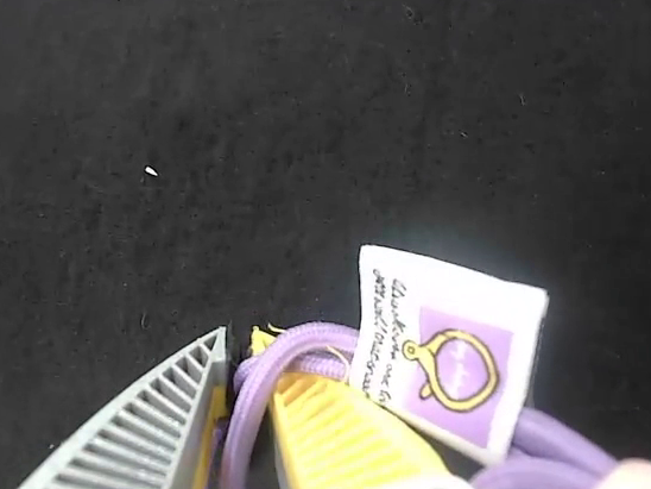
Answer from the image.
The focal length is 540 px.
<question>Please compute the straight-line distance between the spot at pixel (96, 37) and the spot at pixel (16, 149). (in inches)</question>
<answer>2.2 inches</answer>
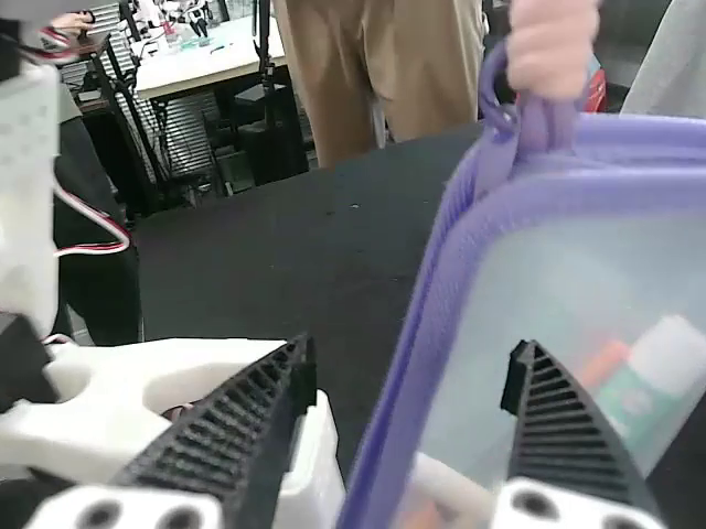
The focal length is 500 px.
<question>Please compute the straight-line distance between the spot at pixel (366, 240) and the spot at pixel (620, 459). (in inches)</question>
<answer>17.9 inches</answer>
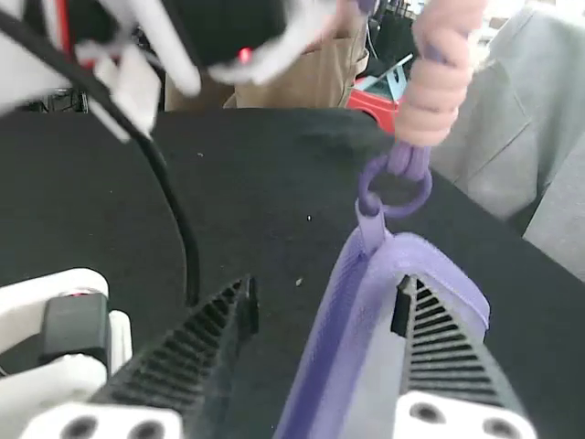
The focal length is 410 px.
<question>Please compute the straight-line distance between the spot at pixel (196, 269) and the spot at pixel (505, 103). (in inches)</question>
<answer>21.3 inches</answer>
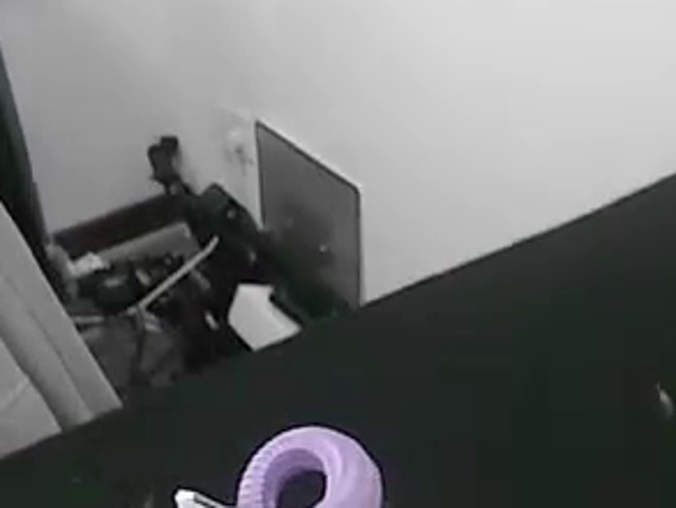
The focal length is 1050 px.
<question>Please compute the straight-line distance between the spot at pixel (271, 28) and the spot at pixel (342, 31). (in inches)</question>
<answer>8.3 inches</answer>
